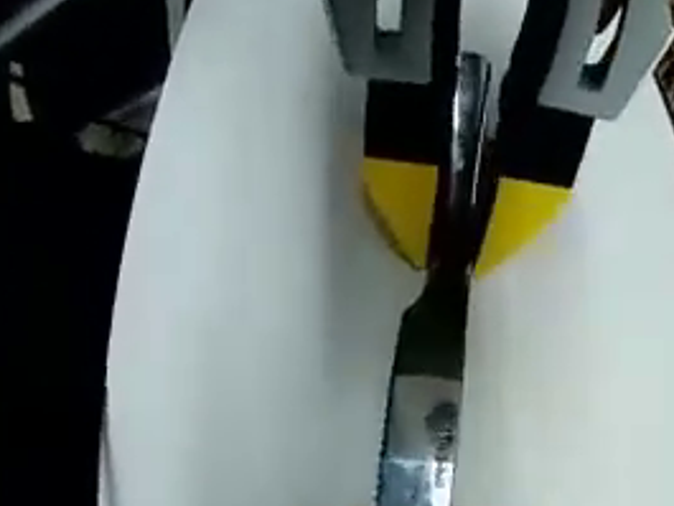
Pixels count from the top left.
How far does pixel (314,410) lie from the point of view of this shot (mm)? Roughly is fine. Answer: It's about 158 mm away.
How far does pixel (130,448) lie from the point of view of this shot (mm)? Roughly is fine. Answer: It's about 156 mm away.
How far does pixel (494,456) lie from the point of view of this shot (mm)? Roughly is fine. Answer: It's about 146 mm away.
